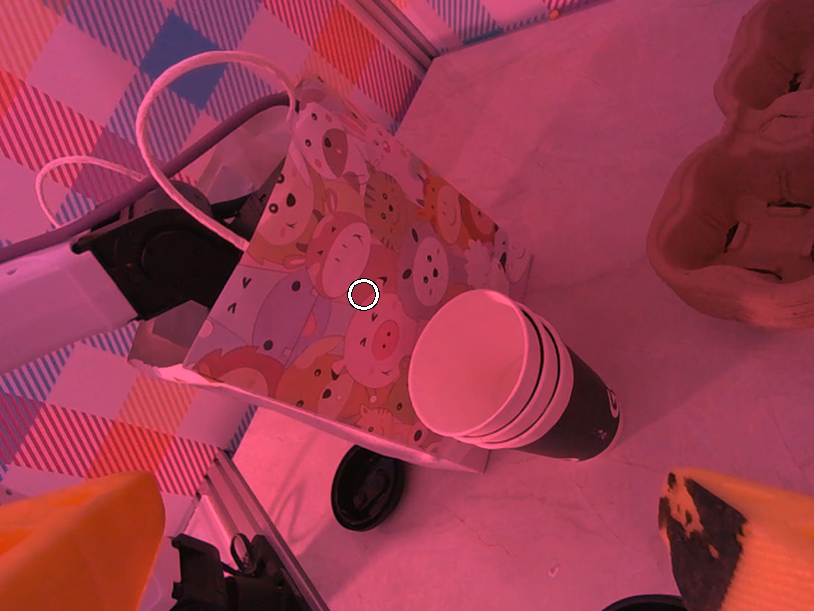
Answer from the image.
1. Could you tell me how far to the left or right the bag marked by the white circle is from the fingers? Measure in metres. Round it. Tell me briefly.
0.03m left, roughly.
